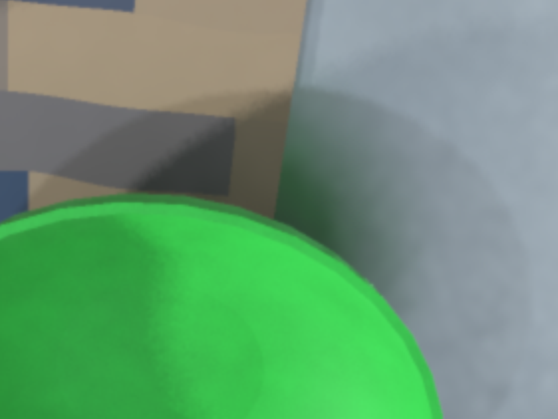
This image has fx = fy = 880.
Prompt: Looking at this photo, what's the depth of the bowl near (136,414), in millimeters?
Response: 297 millimeters

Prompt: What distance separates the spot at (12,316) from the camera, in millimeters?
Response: 273 millimeters

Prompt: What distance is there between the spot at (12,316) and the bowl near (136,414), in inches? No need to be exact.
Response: 2 inches

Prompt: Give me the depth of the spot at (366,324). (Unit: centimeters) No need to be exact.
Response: 26 centimeters

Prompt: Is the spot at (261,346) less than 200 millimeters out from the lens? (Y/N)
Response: N

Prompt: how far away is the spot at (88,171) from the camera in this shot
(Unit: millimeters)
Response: 261 millimeters

